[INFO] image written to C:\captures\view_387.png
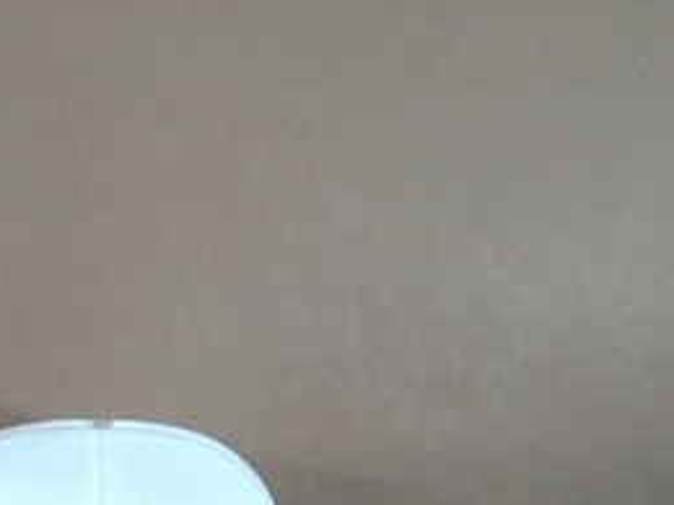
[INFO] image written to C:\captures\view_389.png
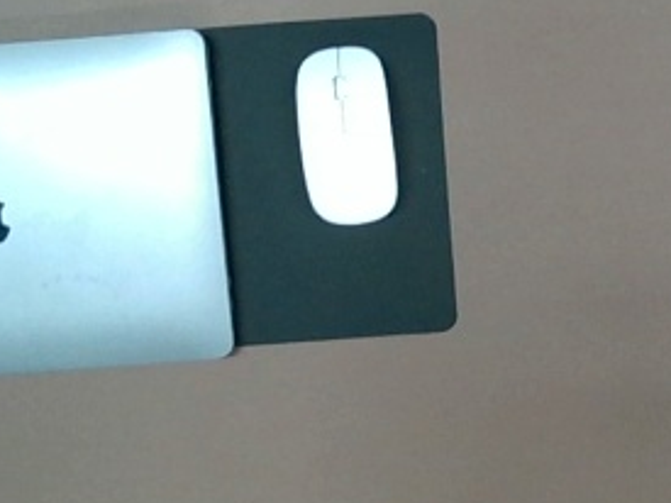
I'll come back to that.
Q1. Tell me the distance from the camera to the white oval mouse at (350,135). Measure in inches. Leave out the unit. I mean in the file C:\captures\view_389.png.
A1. 24.2

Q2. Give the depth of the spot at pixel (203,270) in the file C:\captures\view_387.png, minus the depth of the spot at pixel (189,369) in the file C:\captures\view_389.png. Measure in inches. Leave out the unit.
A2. -17.2

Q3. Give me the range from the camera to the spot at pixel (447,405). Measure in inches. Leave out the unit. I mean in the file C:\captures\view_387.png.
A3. 9.0

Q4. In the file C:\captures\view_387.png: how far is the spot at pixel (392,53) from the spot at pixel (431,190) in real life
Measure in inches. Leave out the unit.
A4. 1.2

